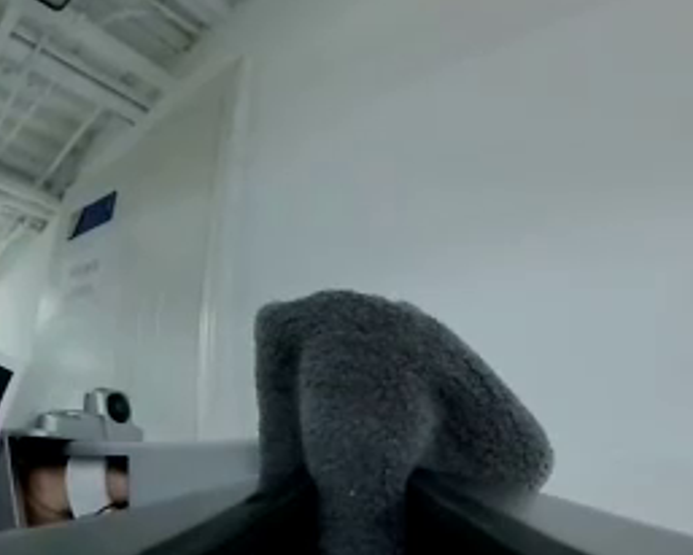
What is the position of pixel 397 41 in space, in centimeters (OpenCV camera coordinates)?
(10.7, -50.4, 79.1)

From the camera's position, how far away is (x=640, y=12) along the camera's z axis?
1.652 ft

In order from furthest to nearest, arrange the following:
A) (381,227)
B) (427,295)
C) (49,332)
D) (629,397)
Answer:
(49,332)
(381,227)
(427,295)
(629,397)

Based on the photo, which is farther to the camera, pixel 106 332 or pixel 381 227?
pixel 106 332

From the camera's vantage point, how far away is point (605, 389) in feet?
1.418

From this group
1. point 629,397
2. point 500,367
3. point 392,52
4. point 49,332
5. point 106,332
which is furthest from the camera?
point 49,332

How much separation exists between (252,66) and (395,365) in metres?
1.236

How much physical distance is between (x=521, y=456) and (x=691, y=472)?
455mm

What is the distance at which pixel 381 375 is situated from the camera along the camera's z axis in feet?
0.322

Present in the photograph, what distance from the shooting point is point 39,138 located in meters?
1.655

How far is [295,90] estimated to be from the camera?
3.089 feet

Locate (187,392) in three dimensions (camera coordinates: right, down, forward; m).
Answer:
(-0.338, 0.244, 0.823)

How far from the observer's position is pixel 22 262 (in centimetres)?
213.9

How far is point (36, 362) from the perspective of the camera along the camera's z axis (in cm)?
125.4

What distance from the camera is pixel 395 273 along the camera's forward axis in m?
0.647

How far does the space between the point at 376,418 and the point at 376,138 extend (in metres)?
0.717

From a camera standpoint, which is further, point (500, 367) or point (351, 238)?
point (351, 238)

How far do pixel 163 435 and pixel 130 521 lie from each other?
2.924ft

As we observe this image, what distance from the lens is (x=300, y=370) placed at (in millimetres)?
103

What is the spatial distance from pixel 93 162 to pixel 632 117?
200.1 centimetres

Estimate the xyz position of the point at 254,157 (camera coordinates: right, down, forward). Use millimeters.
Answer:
(-222, -289, 948)

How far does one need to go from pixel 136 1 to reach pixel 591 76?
1.578 meters
